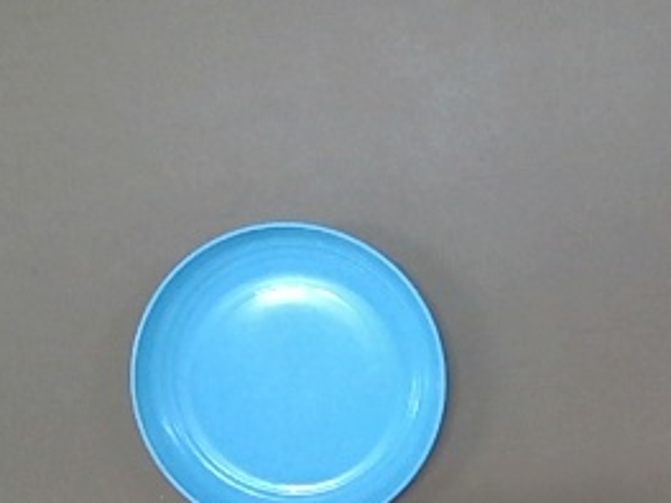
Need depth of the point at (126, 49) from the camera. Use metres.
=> 0.661 metres
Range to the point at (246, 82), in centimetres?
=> 65.2 centimetres
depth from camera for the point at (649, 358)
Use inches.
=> 24.3 inches
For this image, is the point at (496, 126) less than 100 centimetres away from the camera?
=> yep
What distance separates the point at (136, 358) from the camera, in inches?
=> 24.9 inches
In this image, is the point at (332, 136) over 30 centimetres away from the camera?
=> yep
